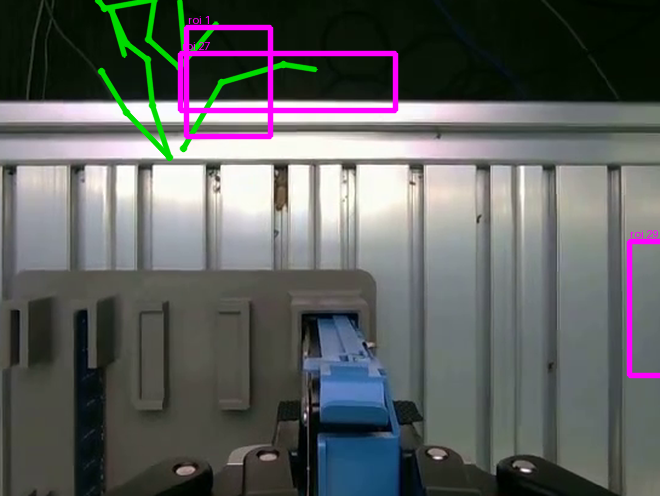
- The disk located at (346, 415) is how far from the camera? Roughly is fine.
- Around 13 cm.
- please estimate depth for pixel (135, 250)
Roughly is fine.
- The camera is 28 cm from pixel (135, 250).
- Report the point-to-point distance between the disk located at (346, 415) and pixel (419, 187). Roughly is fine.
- Looks like 19 cm.
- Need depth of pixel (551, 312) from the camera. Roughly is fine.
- Around 29 cm.
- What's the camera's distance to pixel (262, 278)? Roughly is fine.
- 27 cm, roughly.
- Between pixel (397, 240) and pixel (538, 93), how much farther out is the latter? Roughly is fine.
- About 84 cm.
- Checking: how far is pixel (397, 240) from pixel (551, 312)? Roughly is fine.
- approx 10 cm
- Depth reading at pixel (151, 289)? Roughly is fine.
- Depth: 27 cm.
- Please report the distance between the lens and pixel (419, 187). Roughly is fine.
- Its depth is about 29 cm.
